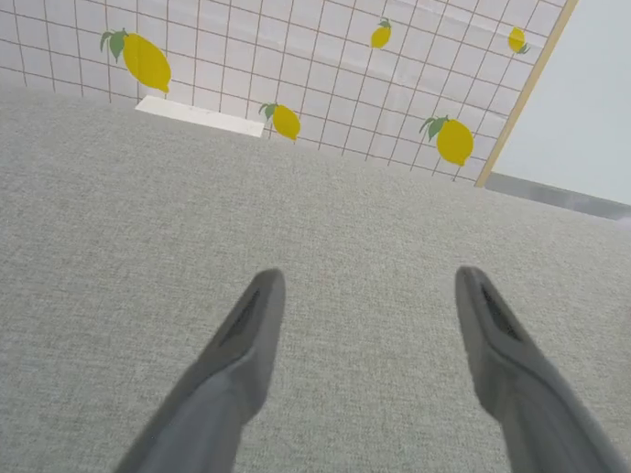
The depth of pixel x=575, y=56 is 93 cm.
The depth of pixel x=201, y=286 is 21 cm.
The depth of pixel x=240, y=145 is 36 cm.
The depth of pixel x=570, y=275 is 30 cm.
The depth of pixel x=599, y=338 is 25 cm.
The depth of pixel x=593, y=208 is 116 cm.
